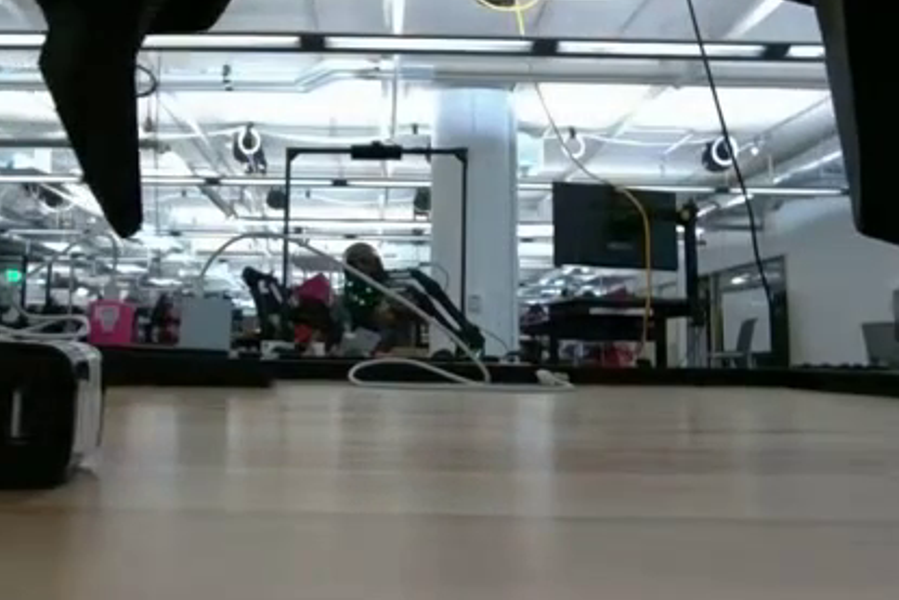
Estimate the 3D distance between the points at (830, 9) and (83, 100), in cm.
21.1
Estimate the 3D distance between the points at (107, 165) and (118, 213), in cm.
1.3
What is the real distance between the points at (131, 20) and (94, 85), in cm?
2.2
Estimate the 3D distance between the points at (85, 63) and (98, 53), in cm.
0.7
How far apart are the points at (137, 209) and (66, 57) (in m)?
0.055
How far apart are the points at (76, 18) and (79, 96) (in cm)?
2.1
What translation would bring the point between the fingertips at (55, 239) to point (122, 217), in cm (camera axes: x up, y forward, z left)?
0.7, 1.4, -1.2
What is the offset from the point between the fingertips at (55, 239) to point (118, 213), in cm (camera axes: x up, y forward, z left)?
0.8, 1.5, -1.1
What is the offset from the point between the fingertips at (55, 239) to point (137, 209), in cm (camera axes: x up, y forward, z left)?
0.9, 1.0, -1.8
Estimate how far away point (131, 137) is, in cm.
19.0
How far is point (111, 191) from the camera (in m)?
0.193
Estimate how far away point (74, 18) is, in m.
0.195
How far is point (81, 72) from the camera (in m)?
0.197
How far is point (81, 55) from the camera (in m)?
0.195
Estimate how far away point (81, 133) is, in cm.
20.4
